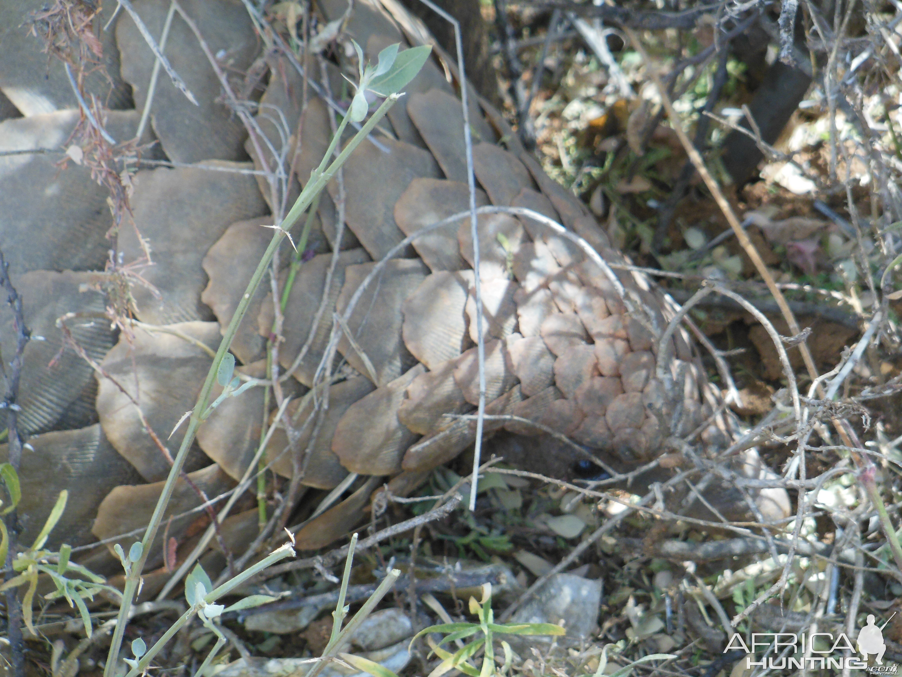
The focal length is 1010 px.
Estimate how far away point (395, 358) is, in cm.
33.7
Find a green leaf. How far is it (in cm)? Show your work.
Location: (528, 628)
Edges: (489, 628), (566, 630)
Size in pixels = √((566 − 489)² + (630 − 628)²) = 77 px
True size ≈ 2.2 cm
Distance = focal length × true size ÷ size in pixels = 1010 × 2.2 ÷ 77 = 28.9 cm
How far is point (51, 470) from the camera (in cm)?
31.8
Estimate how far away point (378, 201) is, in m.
0.347
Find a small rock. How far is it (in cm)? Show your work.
Location: (564, 607)
Edges: (511, 621), (601, 597)
Size in pixels = √((601 − 511)² + (621 − 597)²) = 93 px
True size ≈ 3.3 cm
Distance = focal length × true size ÷ size in pixels = 1010 × 3.3 ÷ 93 = 35.8 cm
